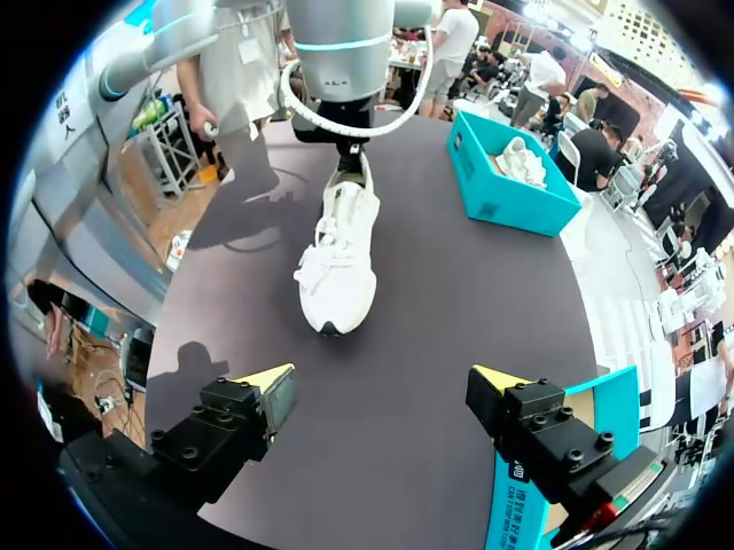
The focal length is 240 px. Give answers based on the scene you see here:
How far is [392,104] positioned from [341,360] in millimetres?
2692

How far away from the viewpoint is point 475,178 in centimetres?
49.8

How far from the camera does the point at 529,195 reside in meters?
0.447

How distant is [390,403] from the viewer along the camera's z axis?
33.1 cm

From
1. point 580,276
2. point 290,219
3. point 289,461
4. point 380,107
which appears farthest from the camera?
point 380,107

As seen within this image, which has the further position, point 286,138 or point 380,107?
point 380,107

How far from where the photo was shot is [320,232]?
32.8cm

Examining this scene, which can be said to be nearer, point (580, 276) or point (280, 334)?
point (280, 334)

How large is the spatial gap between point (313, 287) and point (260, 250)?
0.664ft

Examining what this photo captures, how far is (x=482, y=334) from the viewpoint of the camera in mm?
403

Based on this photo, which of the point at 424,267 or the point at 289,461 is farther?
the point at 424,267

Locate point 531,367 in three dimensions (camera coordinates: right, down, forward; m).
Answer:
(0.284, 0.164, 0.381)

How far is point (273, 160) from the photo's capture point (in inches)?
22.08

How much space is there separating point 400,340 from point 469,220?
33.5 cm

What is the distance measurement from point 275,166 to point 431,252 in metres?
0.467

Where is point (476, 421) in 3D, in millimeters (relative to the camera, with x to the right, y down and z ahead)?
(152, 228, 327)

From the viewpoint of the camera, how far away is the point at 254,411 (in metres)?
0.067

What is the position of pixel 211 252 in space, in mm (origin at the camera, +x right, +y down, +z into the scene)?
(-357, -61, 407)

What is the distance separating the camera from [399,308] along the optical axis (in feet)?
1.334

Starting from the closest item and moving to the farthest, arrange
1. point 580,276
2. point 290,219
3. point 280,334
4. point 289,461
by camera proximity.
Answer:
point 289,461 → point 280,334 → point 290,219 → point 580,276

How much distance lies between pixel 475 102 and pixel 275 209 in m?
3.837

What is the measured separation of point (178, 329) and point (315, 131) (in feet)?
1.362

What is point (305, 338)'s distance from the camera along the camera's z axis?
36.1cm
